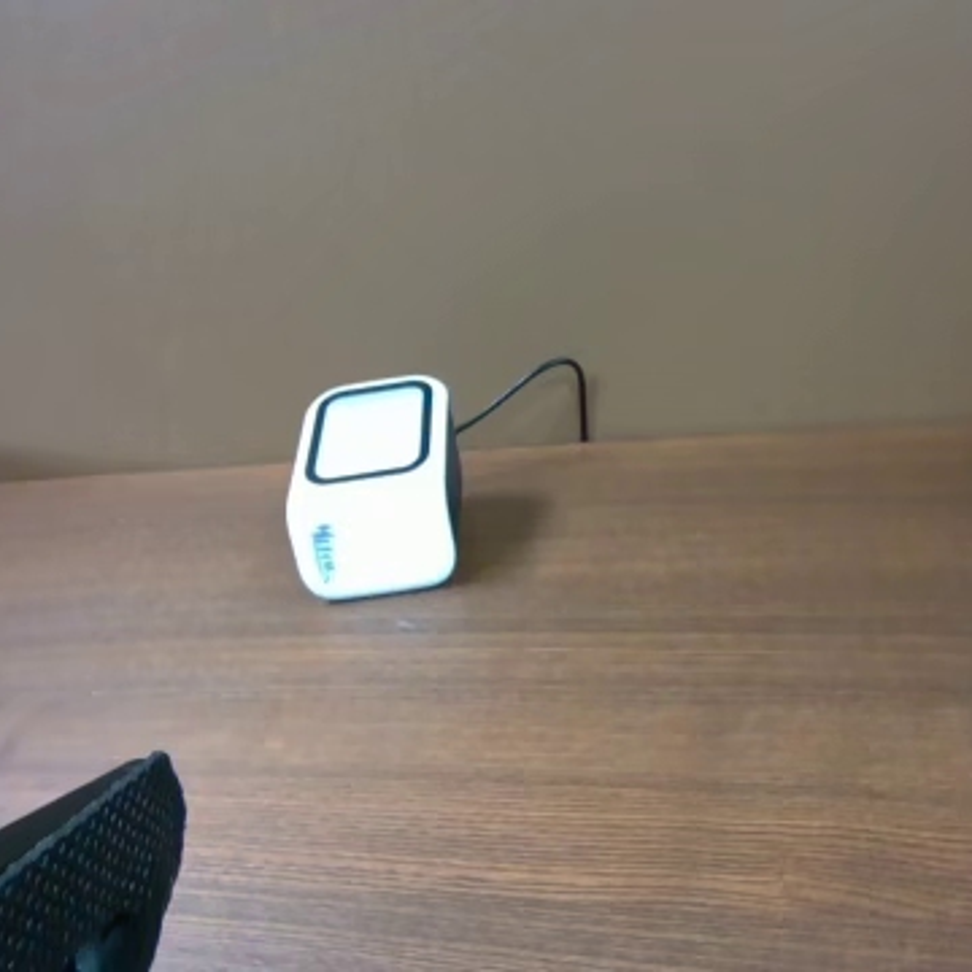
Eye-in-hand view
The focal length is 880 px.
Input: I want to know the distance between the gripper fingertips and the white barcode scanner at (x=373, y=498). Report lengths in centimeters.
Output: 40.0 cm
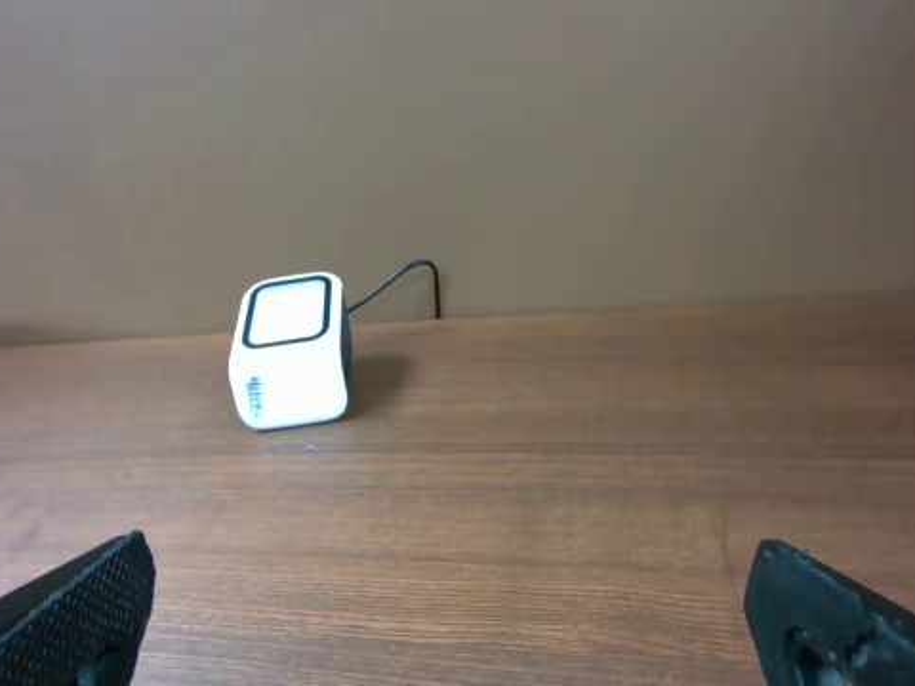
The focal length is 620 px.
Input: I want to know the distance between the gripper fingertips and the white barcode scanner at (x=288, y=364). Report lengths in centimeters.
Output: 40.0 cm
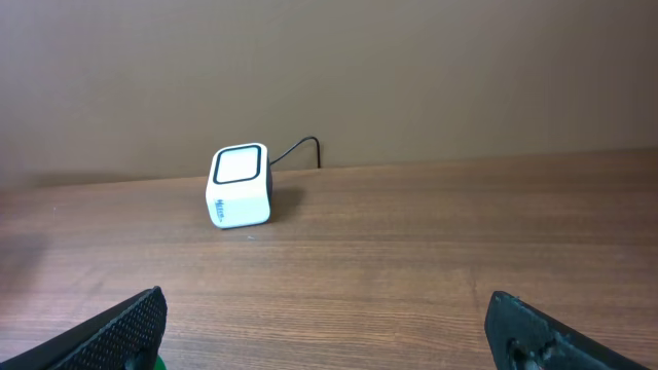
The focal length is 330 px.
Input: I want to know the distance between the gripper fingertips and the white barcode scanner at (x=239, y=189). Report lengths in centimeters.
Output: 40.0 cm
